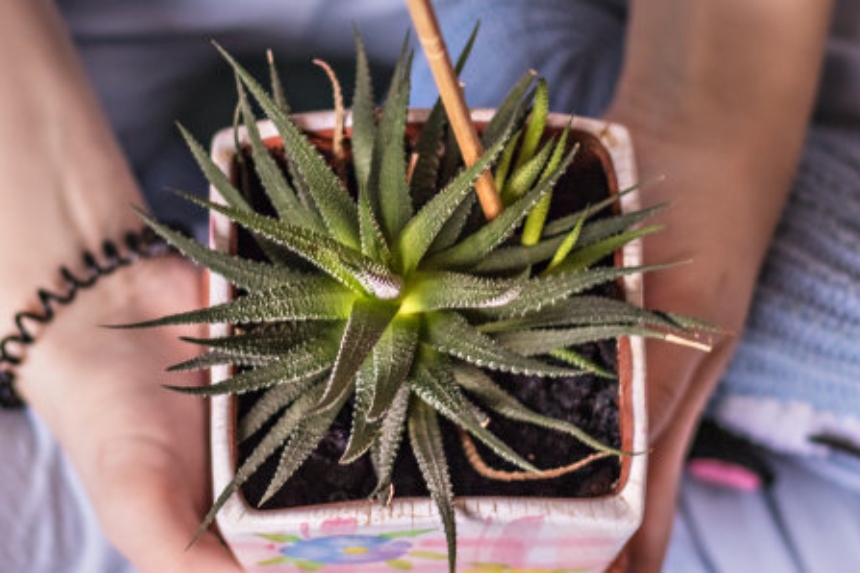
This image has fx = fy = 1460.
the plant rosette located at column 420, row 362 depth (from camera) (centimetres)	31.9
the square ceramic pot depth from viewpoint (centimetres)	33.0
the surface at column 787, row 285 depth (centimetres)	46.8
